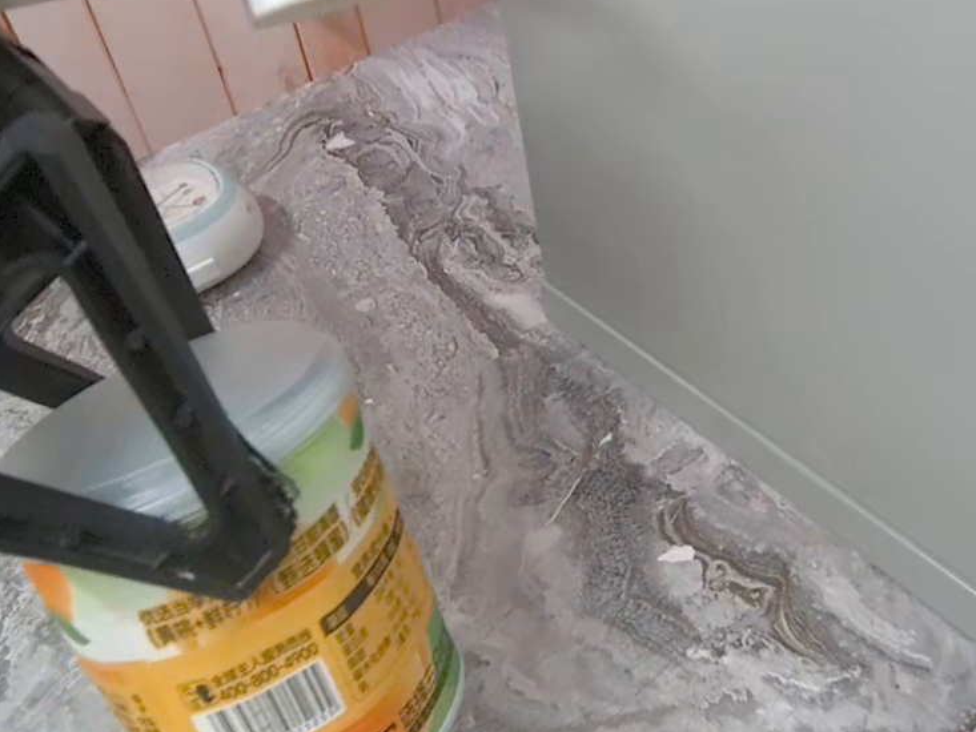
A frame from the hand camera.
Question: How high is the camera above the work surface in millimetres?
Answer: It's 257 mm up.

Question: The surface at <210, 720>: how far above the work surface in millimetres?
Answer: Its height is 105 mm.

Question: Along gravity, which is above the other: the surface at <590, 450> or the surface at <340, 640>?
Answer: The surface at <340, 640> is higher.

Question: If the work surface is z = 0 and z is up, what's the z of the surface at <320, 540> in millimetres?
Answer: It's 126 mm up.

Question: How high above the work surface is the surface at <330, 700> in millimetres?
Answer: It's 98 mm up.

